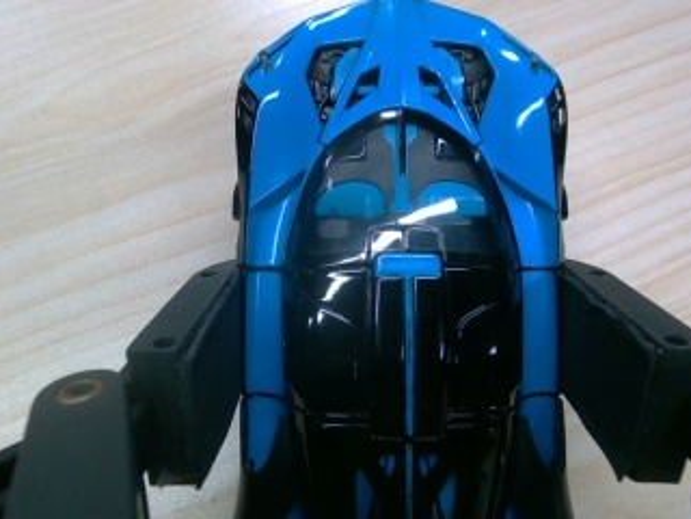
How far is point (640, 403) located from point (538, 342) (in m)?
0.020

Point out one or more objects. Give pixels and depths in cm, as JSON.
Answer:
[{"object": "blue toy car", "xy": [402, 217], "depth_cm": 8.5}]

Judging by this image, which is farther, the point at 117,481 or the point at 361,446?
the point at 361,446

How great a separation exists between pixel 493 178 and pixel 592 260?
0.069m

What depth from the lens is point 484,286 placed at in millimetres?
83

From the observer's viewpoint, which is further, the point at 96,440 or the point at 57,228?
the point at 57,228

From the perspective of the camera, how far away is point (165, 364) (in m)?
0.063

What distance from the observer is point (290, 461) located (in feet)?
0.266

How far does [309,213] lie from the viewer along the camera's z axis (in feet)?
0.285

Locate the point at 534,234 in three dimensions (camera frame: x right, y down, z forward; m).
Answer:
(0.035, -0.005, 0.086)

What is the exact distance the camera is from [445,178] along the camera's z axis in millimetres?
87

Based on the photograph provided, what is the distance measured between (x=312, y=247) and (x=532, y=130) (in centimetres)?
4.8

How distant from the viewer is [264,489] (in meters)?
0.081

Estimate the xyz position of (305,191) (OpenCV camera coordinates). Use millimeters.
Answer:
(-7, -13, 87)

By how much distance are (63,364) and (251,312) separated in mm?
73

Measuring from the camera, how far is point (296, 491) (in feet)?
0.265

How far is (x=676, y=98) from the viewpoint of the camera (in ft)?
0.517

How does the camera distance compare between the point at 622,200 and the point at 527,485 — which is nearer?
the point at 527,485
